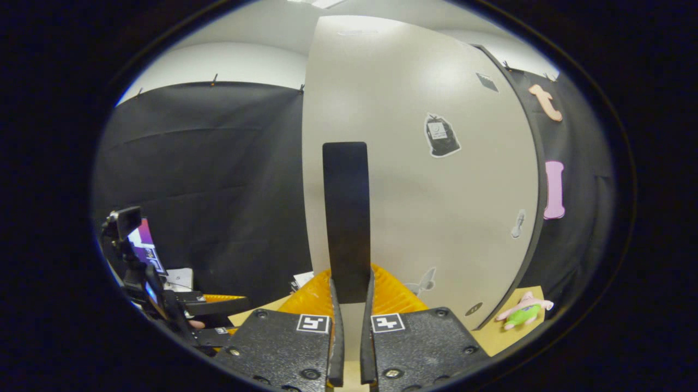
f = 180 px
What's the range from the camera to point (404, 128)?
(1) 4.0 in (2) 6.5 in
2
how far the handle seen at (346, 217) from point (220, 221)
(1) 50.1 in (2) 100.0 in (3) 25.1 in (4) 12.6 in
3
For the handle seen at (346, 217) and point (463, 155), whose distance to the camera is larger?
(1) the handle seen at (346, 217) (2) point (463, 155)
2
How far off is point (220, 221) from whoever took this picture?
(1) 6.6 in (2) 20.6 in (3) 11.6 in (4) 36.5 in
2
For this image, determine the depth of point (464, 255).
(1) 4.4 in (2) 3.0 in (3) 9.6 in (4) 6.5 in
4
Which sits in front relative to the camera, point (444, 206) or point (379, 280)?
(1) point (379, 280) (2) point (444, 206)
1
